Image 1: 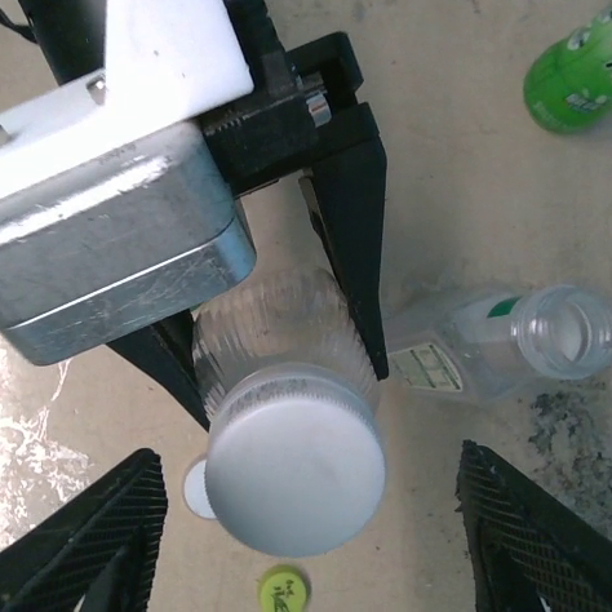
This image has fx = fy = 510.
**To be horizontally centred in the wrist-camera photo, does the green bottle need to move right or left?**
Left.

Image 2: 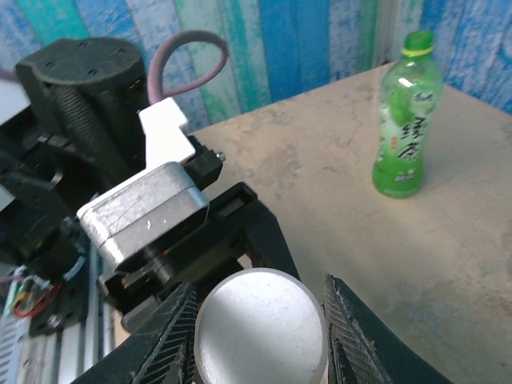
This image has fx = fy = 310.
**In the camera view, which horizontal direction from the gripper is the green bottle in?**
Right.

